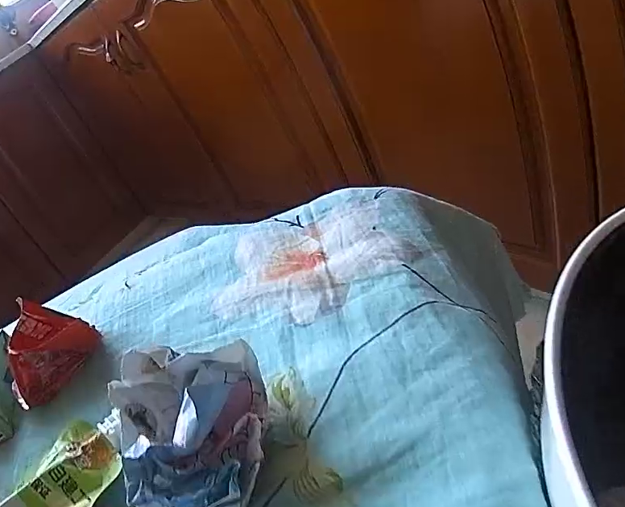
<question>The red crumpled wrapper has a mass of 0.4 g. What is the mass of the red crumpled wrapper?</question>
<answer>The red crumpled wrapper has a mass of 0.4 g.</answer>
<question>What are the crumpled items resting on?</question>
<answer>A light blue floral cloth</answer>
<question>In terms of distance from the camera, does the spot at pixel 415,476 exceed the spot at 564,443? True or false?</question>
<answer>True</answer>
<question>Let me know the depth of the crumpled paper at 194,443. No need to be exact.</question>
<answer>~6 inches</answer>
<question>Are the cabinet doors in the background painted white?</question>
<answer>No, they're brown.</answer>
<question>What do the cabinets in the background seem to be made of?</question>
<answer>Wood</answer>
